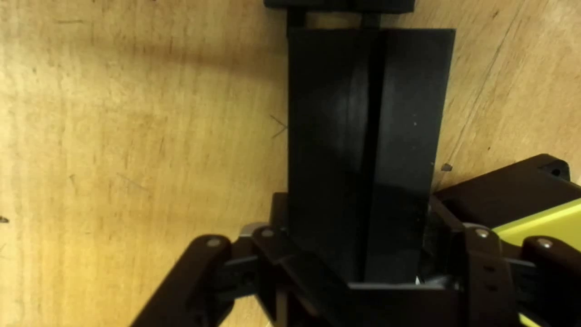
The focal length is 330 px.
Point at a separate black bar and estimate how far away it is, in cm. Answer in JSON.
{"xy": [418, 48], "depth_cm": 12.6}
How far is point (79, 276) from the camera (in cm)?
19.5
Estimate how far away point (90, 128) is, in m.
0.165
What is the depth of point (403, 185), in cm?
14.6
